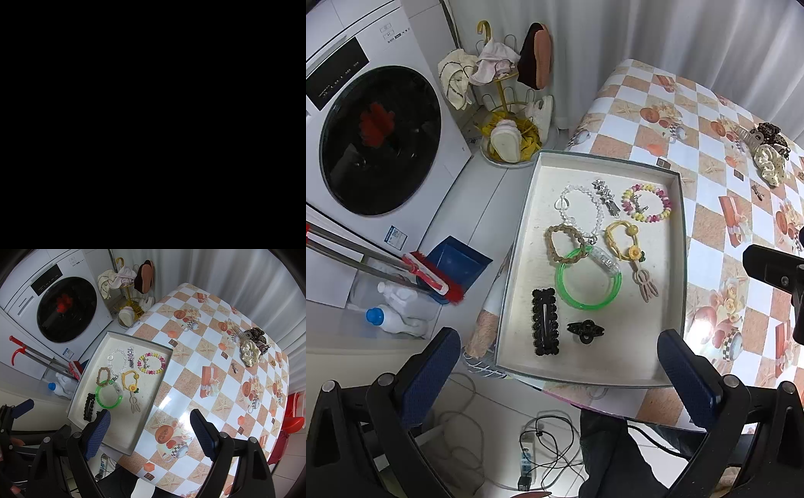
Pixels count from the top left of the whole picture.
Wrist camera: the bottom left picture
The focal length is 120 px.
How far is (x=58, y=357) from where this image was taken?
2.422ft

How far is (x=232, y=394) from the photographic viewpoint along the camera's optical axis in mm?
293

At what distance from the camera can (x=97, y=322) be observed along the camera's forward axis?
898 millimetres

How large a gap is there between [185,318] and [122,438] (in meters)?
0.44

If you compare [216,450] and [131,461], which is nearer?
[216,450]

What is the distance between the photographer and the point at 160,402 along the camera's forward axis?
11.91 inches

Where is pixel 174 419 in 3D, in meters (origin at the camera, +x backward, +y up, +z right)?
(-0.289, -0.103, 0.065)

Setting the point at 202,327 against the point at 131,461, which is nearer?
the point at 131,461

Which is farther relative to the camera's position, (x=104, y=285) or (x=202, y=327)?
(x=104, y=285)

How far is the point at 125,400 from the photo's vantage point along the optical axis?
0.989ft

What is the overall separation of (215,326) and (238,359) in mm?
149

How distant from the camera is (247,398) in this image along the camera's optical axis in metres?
0.28

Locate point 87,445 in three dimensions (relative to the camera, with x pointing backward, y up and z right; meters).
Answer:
(-0.066, -0.047, -0.045)

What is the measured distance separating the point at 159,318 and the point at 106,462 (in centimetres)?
102.5

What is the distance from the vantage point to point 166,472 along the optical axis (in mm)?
247

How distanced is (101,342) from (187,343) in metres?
0.27

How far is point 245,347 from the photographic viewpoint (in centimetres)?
30.7
